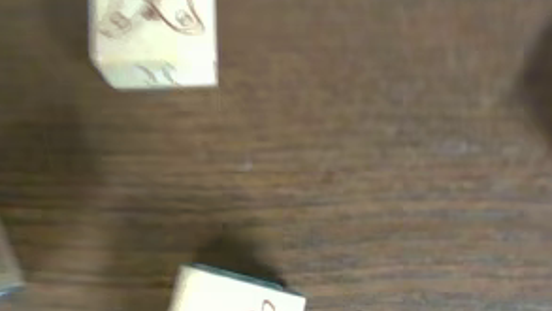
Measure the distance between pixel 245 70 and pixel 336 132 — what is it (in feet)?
0.10

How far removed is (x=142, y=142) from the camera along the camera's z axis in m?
0.18

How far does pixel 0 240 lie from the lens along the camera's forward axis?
0.532ft

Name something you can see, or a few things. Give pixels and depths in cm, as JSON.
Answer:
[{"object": "pale cube", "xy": [153, 14], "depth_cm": 15.1}]

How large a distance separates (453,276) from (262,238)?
0.173 ft

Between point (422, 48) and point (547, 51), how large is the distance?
0.114 ft

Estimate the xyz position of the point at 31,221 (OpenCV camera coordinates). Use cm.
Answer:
(-7.2, 2.0, 17.0)

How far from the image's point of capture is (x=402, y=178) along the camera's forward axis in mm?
183

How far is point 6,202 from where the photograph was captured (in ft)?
0.56

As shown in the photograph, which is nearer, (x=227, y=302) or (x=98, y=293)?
(x=227, y=302)

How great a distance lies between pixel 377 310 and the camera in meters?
0.18

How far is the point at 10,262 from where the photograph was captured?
0.16 meters

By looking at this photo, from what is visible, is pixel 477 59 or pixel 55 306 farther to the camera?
pixel 477 59

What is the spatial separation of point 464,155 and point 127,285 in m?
0.10

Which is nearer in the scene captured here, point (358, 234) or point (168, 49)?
point (168, 49)

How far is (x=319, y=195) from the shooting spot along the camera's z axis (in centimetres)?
18.0

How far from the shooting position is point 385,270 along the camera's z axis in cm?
17.9

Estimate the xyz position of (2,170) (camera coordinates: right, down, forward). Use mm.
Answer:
(-81, 5, 171)
